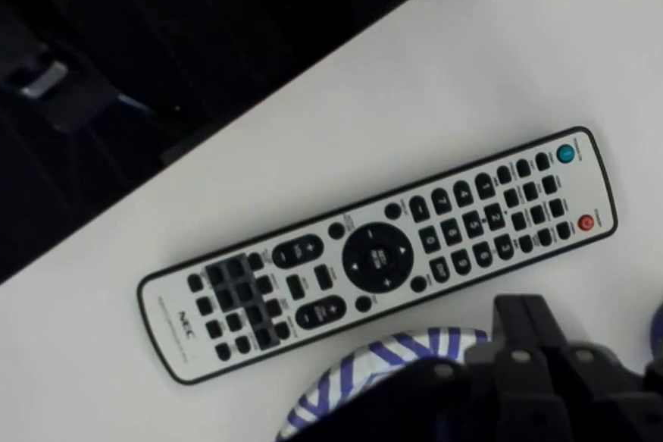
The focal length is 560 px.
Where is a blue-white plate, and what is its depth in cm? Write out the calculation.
Position in the image: (340, 384)
Edge pixels: (294, 405), (472, 328)
Apparent size = sqrt((472 - 294)**2 + (405 - 328)**2) = 194 px
Actual size ~ 8.0 cm
Depth = focal length * actual size / apparent size = 560 * 8.0 / 194 = 23.1 cm
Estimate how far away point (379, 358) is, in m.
0.226
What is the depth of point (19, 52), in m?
0.140
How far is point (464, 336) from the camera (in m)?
0.230
